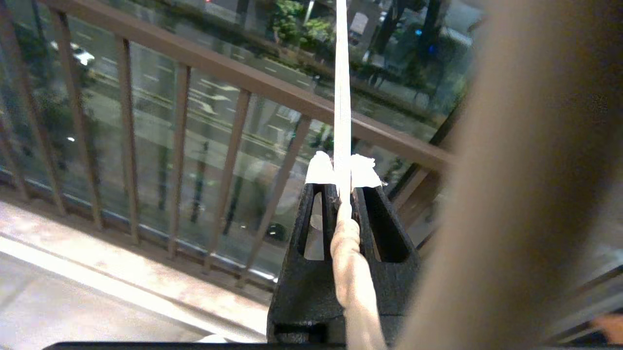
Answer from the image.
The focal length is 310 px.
Taking the point at <296, 197> as the reference, the point at <41, 293> is farther away by 0.36 meters.
Along the camera's viewing axis, the point at <210, 293> is 1.02 meters out.
From where the picture was taken, the point at <251, 267> is about 1.00 meters away.
The z-distance from the camera to the point at <84, 293> is 1.14 meters.
